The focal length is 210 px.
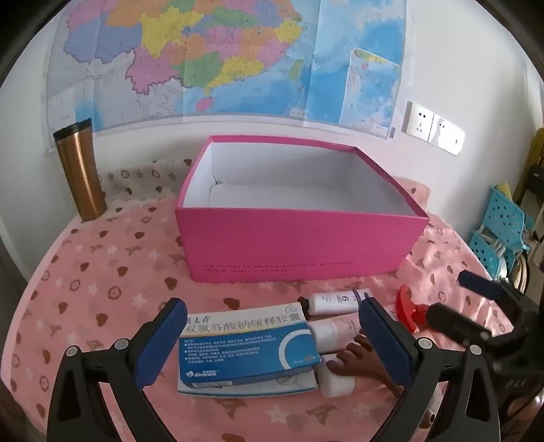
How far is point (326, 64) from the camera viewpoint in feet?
0.94

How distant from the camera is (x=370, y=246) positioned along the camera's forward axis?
0.735 ft

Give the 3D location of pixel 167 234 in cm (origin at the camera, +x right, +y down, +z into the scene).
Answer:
(-16.0, -0.7, 28.8)

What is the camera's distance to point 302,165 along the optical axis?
0.39 metres

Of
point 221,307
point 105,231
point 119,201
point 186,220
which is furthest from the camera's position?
point 119,201

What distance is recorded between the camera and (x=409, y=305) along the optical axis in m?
0.20

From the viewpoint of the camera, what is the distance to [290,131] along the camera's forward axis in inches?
14.93

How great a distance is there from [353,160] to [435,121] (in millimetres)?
287

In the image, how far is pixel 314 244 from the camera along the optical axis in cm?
21.0

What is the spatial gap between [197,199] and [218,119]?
0.20 m

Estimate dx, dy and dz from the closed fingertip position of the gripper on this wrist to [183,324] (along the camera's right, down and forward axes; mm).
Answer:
(-48, 12, -31)

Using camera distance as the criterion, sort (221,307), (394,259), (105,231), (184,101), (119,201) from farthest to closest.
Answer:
(119,201), (184,101), (105,231), (394,259), (221,307)

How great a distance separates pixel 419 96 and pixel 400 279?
1.416 ft

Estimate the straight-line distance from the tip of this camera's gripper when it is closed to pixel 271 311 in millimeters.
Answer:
47

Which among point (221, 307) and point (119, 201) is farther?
point (119, 201)

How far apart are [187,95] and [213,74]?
0.06m

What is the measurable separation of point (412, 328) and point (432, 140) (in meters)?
0.49

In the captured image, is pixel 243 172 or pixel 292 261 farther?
pixel 243 172

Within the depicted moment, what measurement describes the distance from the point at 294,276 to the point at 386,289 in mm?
131

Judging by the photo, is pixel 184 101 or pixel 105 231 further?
pixel 184 101

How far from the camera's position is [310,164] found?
39.2cm

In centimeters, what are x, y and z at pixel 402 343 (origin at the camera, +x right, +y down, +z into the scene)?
(5.2, 4.1, 6.5)

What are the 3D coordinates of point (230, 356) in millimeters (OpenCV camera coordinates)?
(-31, 87, 136)

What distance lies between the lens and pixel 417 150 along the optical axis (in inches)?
16.01

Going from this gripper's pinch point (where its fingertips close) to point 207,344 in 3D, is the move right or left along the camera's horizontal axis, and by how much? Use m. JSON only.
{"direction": "left", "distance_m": 0.050}

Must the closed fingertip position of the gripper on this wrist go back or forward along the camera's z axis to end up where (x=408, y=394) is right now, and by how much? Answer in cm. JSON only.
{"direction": "back", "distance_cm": 9.0}

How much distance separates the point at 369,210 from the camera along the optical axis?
34.7 cm
